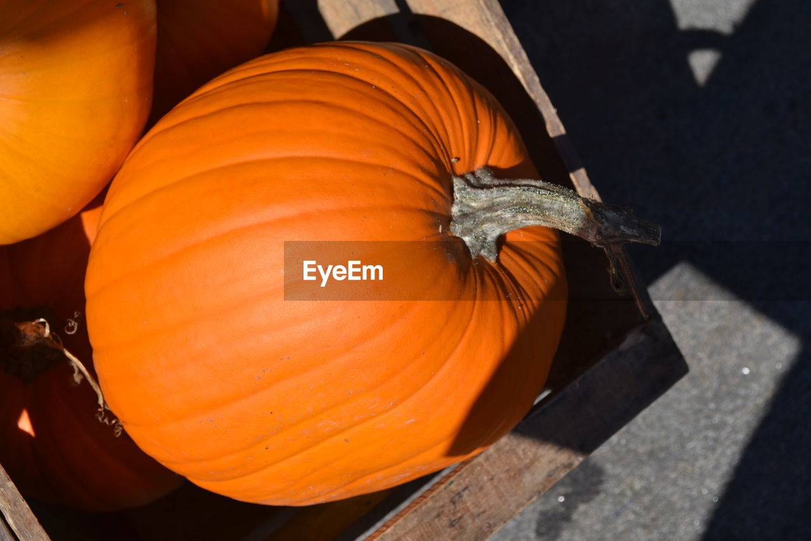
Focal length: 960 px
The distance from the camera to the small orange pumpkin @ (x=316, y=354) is 45.8 centimetres.
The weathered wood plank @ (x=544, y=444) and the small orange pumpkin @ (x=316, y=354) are 18.9 centimetres apart.
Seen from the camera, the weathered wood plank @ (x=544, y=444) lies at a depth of 58.1 centimetres.
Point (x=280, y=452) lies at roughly 47.9 centimetres from the camera.
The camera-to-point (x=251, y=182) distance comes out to 46.0 centimetres.
